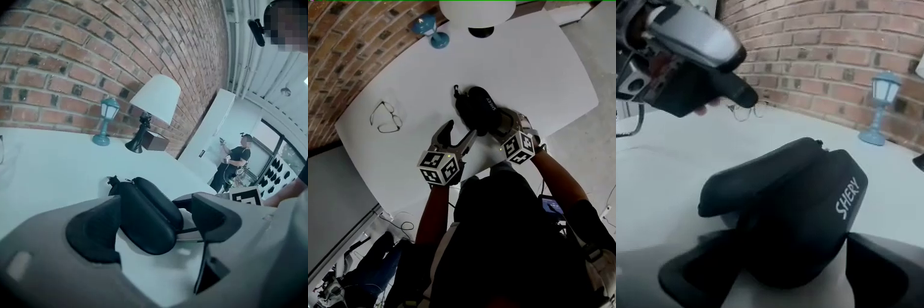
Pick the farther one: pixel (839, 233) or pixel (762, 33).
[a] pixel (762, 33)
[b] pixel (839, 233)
[a] pixel (762, 33)
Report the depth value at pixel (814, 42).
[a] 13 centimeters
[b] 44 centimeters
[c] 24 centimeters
[b] 44 centimeters
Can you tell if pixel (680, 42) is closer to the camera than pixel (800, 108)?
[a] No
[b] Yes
[b] Yes
